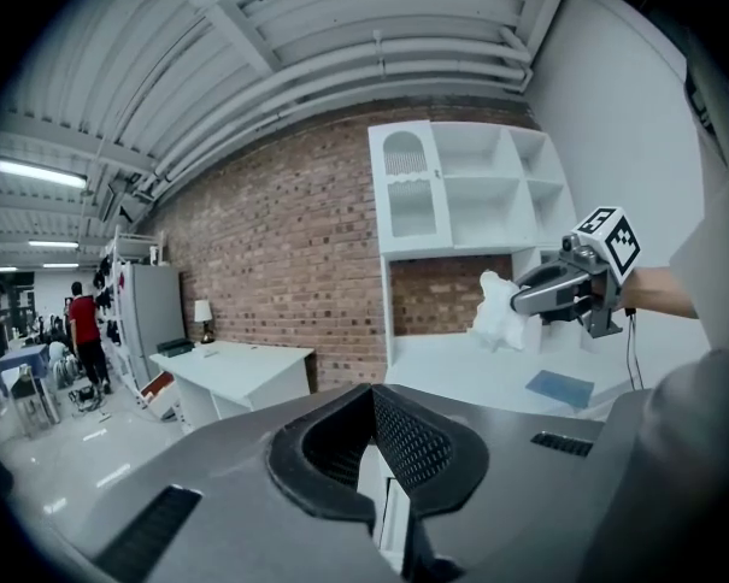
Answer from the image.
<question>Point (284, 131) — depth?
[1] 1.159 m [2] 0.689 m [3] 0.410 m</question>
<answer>1</answer>
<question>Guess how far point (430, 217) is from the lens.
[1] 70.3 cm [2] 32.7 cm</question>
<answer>1</answer>
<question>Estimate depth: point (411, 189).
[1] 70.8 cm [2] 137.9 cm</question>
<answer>1</answer>
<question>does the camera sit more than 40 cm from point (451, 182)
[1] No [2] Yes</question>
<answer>2</answer>
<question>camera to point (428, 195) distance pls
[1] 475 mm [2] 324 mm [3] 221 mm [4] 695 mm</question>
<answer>4</answer>
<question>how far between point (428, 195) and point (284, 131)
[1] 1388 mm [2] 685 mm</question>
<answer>1</answer>
